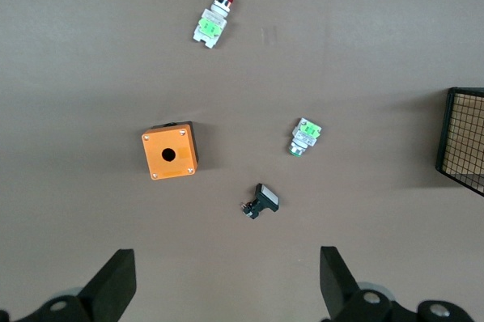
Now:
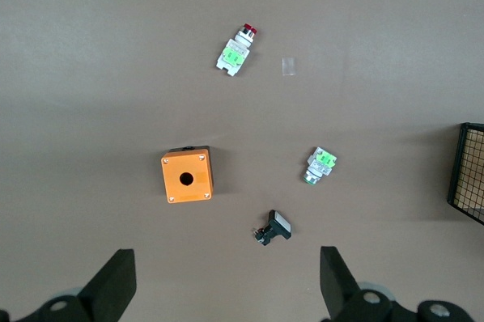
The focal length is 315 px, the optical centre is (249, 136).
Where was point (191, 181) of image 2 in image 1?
[173, 157]
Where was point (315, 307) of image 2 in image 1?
[308, 280]
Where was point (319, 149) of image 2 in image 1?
[303, 120]
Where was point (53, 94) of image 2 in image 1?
[29, 75]
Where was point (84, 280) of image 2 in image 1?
[77, 259]
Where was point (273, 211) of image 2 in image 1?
[259, 185]
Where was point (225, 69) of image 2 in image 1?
[202, 42]
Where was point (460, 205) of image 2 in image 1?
[448, 171]
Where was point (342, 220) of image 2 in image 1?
[330, 191]
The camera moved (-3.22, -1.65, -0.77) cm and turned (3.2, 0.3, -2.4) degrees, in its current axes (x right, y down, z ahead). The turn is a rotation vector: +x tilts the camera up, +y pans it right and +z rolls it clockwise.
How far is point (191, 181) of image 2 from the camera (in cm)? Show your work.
Match in image 1: (173, 157)
Lens distortion: small
With the camera's turn undone = (173, 157) rotated by (-3.2, -0.3, 2.4) degrees = (170, 172)
Shift in x = 170 − 191 = -21 px
Pixels from centre = 170 − 249 = -79 px
Depth = (focal length × move right − pixels from centre × move ahead) / shift = (315 × (-3.22) − (-79) × (-0.77)) / (-21) = (-1014.3 − 60.83) / (-21) = -1075.13 / (-21) = 51.2 cm
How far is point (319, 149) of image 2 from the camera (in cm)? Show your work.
Match in image 1: (303, 120)
Lens distortion: small
With the camera's turn undone = (303, 120) rotated by (-3.2, -0.3, 2.4) degrees = (301, 140)
Shift in x = 301 − 319 = -18 px
Pixels from centre = 301 − 249 = 52 px
Depth = (focal length × move right − pixels from centre × move ahead) / shift = (315 × (-3.22) − 52 × (-0.77)) / (-18) = (-1014.3 − (-40.04)) / (-18) = -974.26 / (-18) = 54.1 cm
